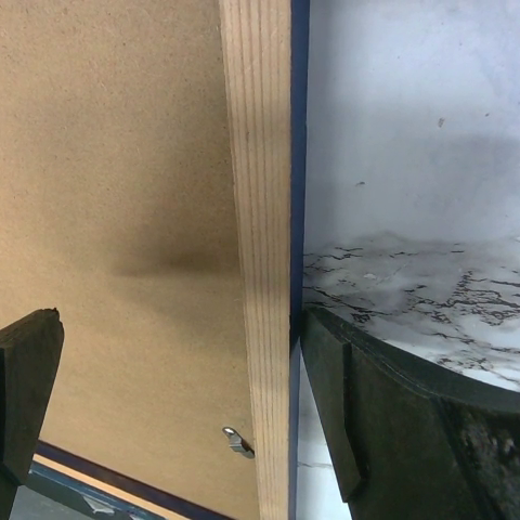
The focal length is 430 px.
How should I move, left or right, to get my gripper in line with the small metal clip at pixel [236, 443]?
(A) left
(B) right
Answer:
(B) right
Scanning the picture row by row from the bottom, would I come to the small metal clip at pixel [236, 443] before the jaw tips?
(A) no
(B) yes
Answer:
(B) yes
